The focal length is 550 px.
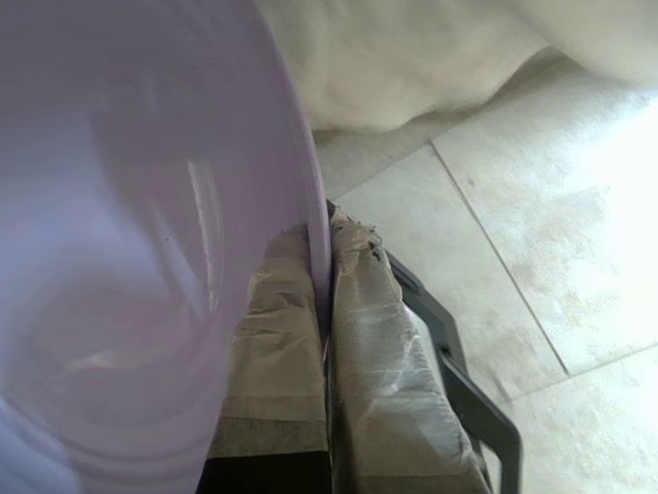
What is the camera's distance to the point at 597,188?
0.629 m

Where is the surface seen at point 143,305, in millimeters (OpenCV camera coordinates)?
(-62, 20, 178)

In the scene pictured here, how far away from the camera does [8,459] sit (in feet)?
0.568

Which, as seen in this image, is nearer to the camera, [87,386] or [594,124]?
[87,386]

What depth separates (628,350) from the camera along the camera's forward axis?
656 millimetres

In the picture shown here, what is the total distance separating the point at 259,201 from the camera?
0.149m

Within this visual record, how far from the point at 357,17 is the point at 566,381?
23.66 inches

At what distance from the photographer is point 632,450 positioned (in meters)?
0.677

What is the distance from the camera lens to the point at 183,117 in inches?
6.05

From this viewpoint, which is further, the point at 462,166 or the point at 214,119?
the point at 462,166

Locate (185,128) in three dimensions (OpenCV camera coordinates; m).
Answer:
(-0.042, -0.034, 0.155)

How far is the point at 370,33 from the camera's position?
21.4cm

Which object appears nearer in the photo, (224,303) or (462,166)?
(224,303)

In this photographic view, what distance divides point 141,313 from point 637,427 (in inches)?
26.69

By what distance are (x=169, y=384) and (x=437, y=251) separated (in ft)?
1.803

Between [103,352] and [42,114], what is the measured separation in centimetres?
8.1

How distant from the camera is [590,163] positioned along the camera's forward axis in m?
0.626
